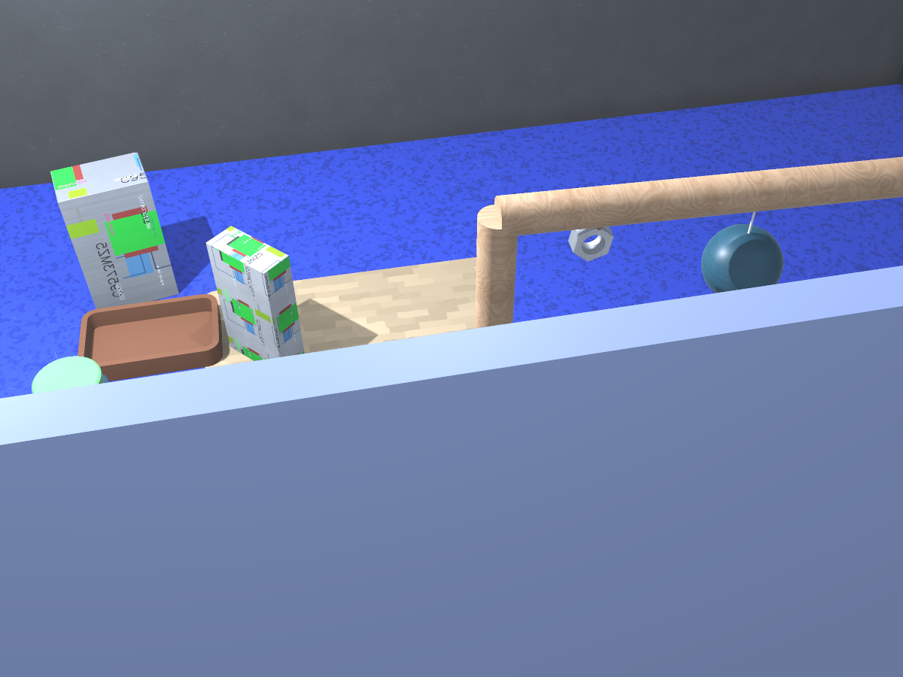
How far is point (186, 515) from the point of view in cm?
32.4

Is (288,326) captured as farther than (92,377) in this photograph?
Yes

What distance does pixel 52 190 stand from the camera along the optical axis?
4.418 ft

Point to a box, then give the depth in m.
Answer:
(255, 295), 1.004 m

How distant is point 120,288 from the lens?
114.1 centimetres

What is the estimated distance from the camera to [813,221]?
128.6cm

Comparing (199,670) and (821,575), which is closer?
(199,670)

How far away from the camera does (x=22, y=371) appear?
3.564 feet

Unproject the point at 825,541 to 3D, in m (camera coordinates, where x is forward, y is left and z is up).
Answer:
(0.432, -0.172, -0.093)

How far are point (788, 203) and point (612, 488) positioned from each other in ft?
1.118

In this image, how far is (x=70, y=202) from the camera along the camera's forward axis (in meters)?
1.042

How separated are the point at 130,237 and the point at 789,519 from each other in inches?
35.04

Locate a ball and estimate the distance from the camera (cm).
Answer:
[741,259], 65.0 cm

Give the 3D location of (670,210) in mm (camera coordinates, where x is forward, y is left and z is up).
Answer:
(614, -144, 84)

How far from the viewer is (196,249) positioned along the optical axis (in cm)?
124.8

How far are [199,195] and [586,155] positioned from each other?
57.1 cm

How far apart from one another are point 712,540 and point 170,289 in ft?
2.975

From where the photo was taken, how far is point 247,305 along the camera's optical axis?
1.026 m
